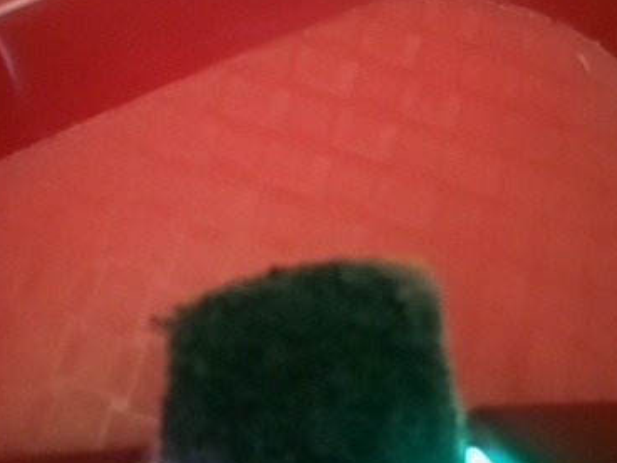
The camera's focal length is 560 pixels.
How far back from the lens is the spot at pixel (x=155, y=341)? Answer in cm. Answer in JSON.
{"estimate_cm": 6.6}
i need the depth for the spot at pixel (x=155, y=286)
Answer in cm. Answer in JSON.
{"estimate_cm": 6.9}
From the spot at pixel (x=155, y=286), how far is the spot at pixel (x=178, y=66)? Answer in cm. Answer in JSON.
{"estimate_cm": 3.1}
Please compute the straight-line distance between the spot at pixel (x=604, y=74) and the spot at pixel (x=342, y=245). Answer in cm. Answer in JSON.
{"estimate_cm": 5.2}
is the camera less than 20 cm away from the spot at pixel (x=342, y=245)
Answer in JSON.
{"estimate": true}
